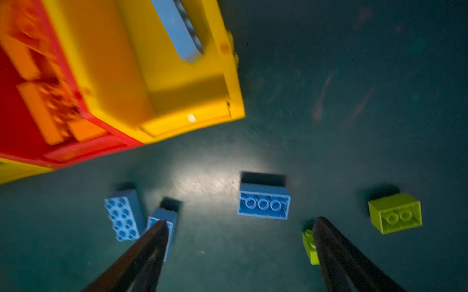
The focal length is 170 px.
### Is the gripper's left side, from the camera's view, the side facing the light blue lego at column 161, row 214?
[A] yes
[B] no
A

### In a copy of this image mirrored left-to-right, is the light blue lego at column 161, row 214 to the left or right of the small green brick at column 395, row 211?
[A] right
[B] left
A

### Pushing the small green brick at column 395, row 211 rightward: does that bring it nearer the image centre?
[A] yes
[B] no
B

